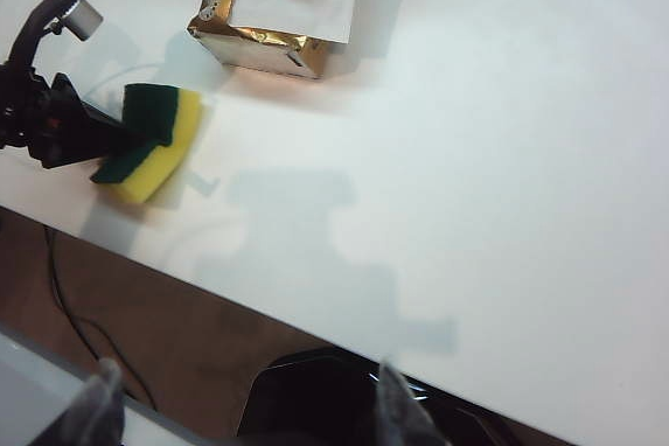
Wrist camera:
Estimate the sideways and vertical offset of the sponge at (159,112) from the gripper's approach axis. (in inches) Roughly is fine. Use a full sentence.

Aligning the claw with the sponge at (159,112) in the end effector's frame takes 5 in to the left and 4 in down.

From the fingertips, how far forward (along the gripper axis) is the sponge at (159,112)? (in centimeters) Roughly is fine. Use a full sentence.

Moving straight along its axis, the tool tip reaches the level of the sponge at (159,112) after 34 cm.

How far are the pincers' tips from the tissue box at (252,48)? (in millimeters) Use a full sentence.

The Euclidean distance from the gripper fingertips to the tissue box at (252,48) is 318 mm.

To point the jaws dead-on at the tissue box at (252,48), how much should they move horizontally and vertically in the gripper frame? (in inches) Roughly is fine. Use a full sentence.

To line the gripper up with the tissue box at (252,48) in its own frame, it should move 1 in to the left and 2 in down.

